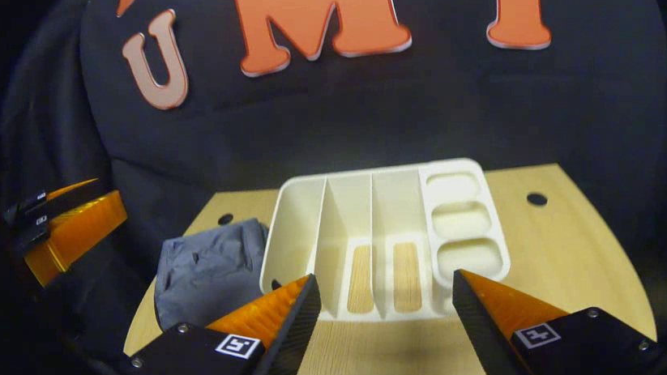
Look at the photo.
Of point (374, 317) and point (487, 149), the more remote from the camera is point (487, 149).
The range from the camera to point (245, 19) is 39.4 centimetres.
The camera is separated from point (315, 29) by 39.6 centimetres.
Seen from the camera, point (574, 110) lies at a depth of 38.2 centimetres.
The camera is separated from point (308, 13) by 37.3 centimetres.
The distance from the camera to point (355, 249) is 51.3 centimetres.
